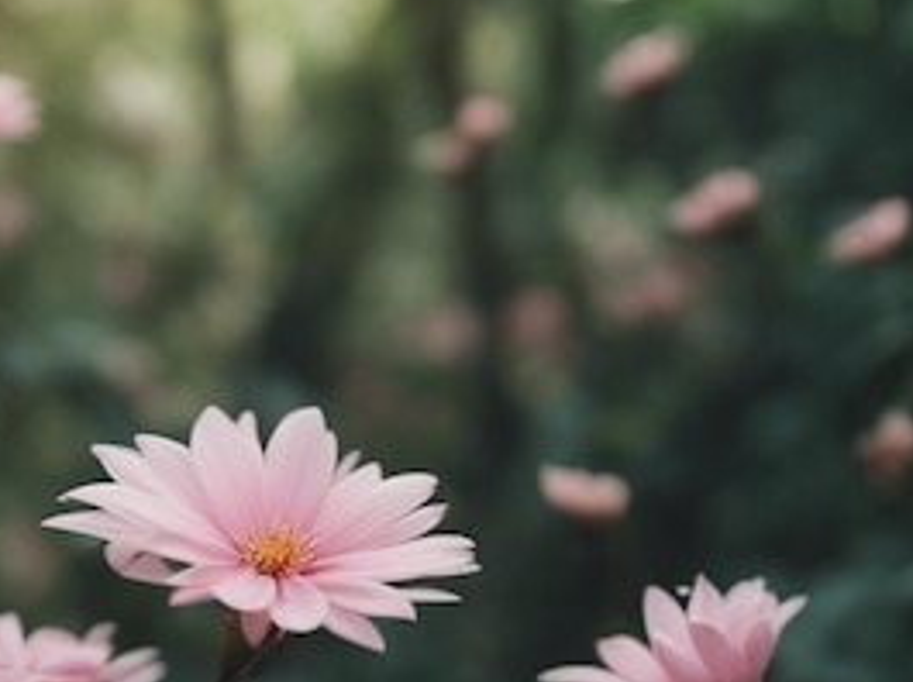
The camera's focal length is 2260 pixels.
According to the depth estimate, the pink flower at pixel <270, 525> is 345 millimeters from the camera.
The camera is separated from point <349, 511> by 345 millimeters.
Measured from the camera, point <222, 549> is 337 millimeters away.
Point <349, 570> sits 340 millimeters from the camera.
